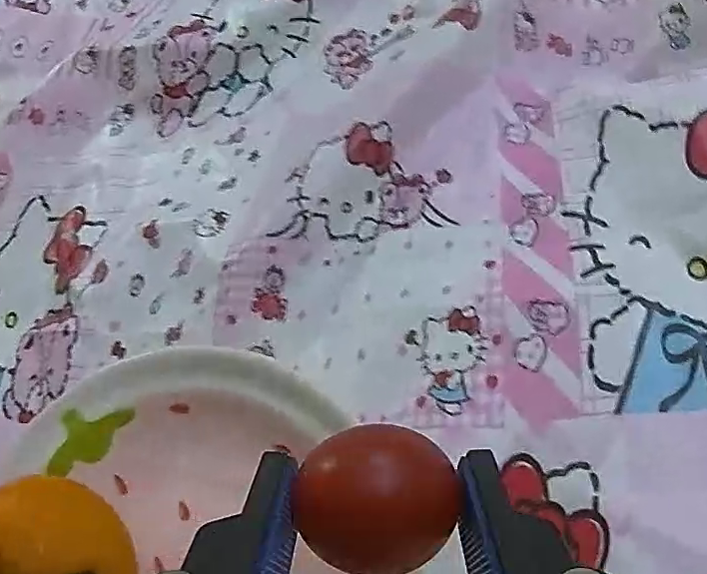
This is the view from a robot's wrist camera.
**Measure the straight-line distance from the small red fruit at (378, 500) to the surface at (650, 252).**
~15.5 cm.

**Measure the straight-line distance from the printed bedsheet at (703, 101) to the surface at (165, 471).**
~26.9 cm.

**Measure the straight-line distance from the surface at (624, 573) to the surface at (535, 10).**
~25.5 cm.

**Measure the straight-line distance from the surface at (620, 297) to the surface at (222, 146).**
~20.6 cm.

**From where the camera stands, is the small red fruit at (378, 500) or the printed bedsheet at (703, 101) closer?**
The small red fruit.

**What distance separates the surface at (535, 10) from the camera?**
~27.6 cm.

